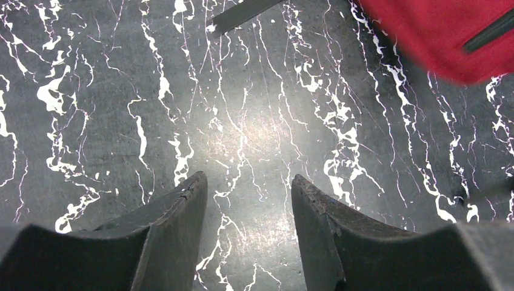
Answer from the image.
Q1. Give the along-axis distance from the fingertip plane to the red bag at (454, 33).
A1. 19.0 centimetres

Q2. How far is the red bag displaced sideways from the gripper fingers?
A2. right 21.9 centimetres

